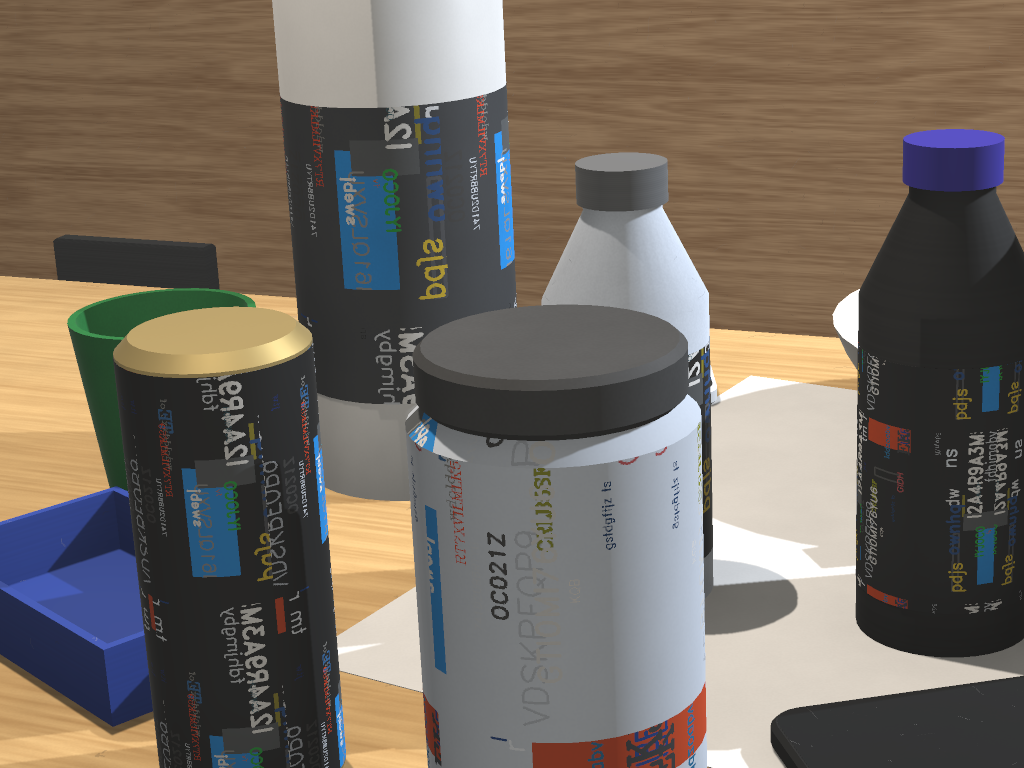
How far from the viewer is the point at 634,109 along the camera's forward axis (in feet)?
10.396

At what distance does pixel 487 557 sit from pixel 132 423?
0.109m

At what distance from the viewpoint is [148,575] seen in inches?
20.70

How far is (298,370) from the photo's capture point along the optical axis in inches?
20.20

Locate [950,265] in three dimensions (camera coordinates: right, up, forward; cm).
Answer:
(13.1, 3.5, 58.2)

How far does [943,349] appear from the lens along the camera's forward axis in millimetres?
584

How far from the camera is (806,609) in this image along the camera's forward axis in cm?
65.3

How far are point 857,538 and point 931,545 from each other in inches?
1.29

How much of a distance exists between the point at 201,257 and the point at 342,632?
2.352m

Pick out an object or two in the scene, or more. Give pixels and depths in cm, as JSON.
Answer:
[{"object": "jar", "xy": [558, 541], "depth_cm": 46.0}]

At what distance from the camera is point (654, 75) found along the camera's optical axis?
313.9 cm

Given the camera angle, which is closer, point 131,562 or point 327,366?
point 131,562

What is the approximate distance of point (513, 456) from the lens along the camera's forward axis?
0.457 m

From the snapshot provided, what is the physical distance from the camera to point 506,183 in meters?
0.759

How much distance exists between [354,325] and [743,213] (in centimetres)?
245.9

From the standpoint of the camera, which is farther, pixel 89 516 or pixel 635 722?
pixel 89 516

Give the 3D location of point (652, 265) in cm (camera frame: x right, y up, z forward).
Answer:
(4.5, 3.8, 62.5)

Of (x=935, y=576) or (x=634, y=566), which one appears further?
(x=935, y=576)
